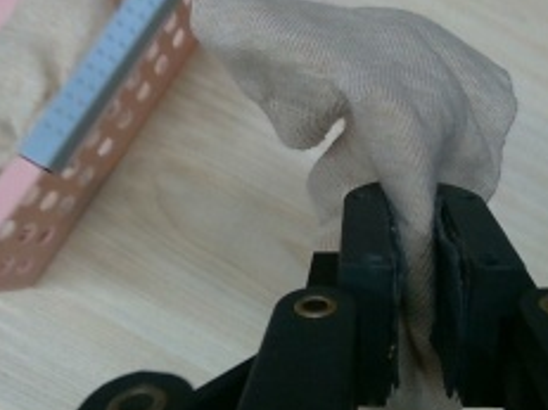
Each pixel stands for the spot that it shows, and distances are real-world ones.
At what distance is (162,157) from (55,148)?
8.5 cm

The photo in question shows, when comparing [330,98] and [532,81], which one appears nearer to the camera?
[330,98]

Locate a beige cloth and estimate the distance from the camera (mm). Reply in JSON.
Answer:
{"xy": [385, 112], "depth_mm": 93}

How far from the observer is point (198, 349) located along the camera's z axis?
0.818ft

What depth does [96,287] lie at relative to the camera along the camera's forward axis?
257 millimetres

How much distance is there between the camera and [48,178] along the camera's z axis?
21.4 centimetres

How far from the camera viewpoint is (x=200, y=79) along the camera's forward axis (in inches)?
10.56

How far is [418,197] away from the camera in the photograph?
0.307 ft

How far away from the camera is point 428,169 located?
0.096 m

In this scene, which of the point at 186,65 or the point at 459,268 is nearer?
the point at 459,268

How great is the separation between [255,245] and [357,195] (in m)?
0.152

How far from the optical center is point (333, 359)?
2.41 inches

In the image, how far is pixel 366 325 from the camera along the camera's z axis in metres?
0.078

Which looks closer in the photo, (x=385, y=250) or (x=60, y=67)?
(x=385, y=250)

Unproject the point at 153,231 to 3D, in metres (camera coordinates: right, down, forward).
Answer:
(-0.056, 0.012, 0.259)

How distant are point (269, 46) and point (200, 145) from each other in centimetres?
16.5

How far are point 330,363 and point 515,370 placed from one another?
0.097 ft

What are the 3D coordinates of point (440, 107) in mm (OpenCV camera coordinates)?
(35, -20, 103)
